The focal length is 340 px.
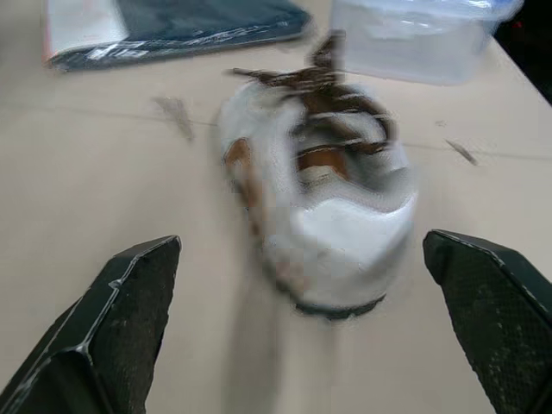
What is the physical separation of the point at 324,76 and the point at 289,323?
102 millimetres

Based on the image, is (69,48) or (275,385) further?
(69,48)

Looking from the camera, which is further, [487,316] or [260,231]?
[260,231]

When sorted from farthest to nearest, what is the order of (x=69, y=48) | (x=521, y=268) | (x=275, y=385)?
(x=69, y=48), (x=275, y=385), (x=521, y=268)

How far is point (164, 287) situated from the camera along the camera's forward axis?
0.288ft

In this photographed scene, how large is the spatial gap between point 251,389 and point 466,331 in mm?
78

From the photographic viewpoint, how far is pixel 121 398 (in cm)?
6.3

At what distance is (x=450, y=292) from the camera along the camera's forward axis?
9.0 cm

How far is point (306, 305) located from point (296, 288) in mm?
13

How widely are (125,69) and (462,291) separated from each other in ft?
0.992

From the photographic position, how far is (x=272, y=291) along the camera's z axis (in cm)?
14.7

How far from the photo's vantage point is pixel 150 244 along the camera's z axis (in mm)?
87

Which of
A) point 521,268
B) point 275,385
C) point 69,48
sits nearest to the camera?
point 521,268

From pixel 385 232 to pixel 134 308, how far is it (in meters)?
0.084

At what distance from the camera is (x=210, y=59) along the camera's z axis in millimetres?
300

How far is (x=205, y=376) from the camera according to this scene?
0.406 feet

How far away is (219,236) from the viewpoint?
0.547ft

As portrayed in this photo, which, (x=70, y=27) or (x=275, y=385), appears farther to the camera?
(x=70, y=27)

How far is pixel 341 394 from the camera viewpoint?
120mm

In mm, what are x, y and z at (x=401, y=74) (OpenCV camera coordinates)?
(102, -111, 270)

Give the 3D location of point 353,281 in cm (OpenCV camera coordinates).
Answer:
(2.8, 2.6, 12.2)

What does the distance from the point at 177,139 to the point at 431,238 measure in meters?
0.176

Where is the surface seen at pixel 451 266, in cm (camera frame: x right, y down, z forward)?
(4.7, 1.5, 8.9)
